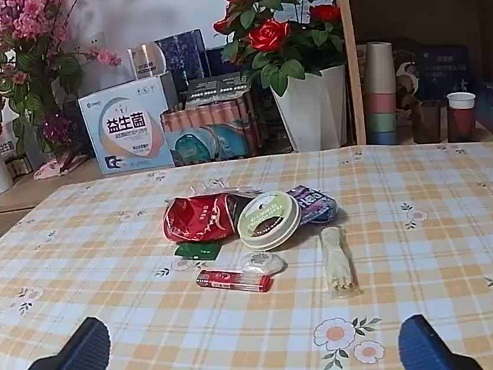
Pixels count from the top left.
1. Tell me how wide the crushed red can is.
approximately 104 millimeters
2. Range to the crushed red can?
approximately 499 millimeters
